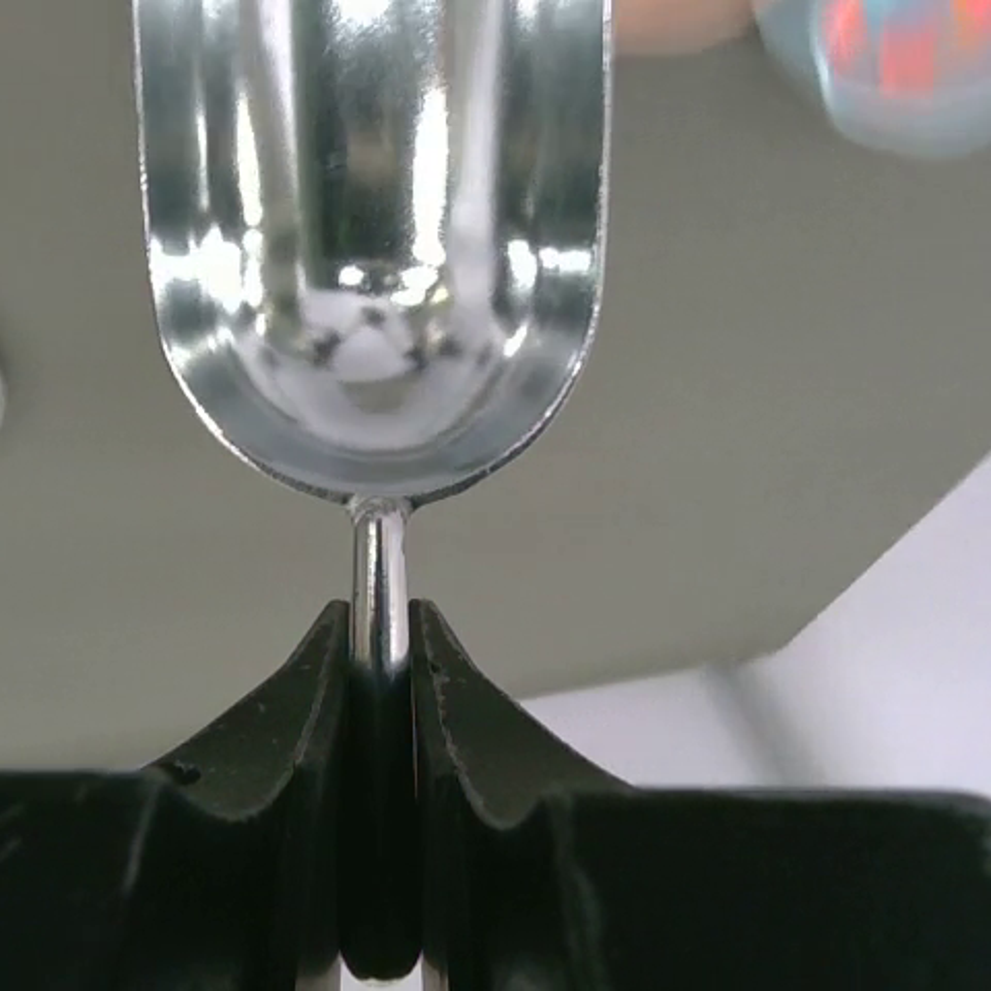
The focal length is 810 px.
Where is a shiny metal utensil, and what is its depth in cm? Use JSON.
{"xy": [374, 174], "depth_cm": 9.6}
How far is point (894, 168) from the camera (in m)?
0.310
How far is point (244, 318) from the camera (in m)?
0.101
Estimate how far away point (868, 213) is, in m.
0.325
